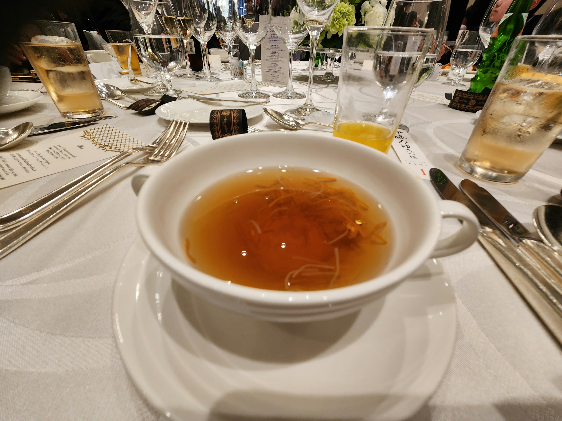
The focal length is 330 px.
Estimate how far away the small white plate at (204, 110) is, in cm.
38.4
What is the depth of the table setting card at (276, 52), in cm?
49.9
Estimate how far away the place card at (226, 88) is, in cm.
51.8
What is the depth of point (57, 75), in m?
0.341
